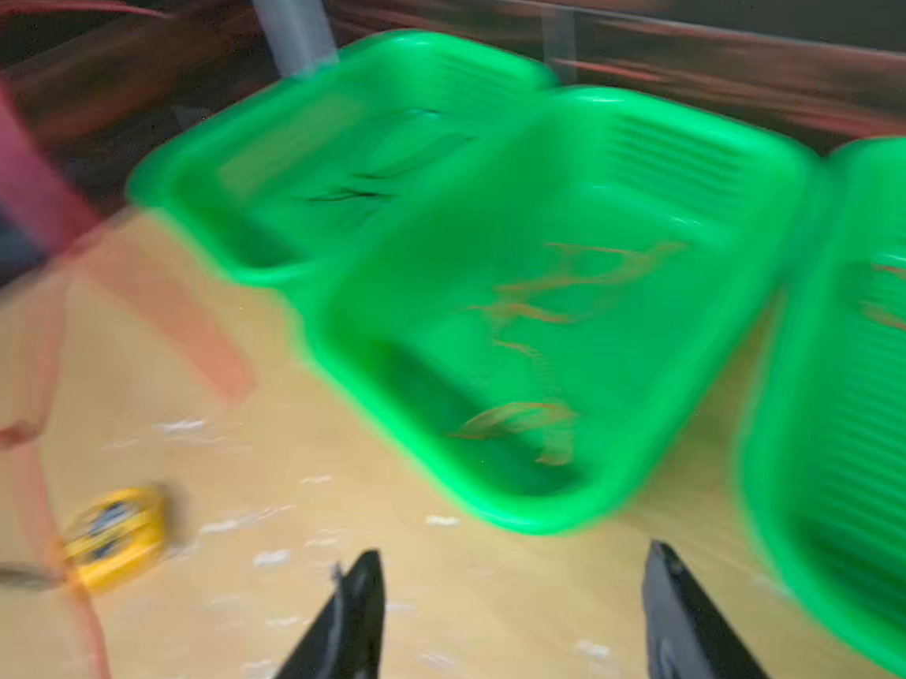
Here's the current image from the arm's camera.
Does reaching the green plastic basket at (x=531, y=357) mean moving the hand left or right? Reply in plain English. With respect to the fingers, the green plastic basket at (x=531, y=357) is located on the right.
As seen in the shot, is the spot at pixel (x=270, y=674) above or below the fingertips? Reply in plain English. The spot at pixel (x=270, y=674) appears below the fingertips in the shot.
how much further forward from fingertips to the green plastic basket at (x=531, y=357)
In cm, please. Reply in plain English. Measured along the approach axis, the fingertips are short of the green plastic basket at (x=531, y=357) by 29.4 cm.
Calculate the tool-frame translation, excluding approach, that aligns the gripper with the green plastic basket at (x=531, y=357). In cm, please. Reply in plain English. To center the green plastic basket at (x=531, y=357) on the tool axis, the gripper moves 2.3 cm to the right and 16.7 cm down.
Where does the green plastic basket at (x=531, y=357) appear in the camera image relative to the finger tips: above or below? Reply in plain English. In the camera image, the green plastic basket at (x=531, y=357) is above the finger tips.
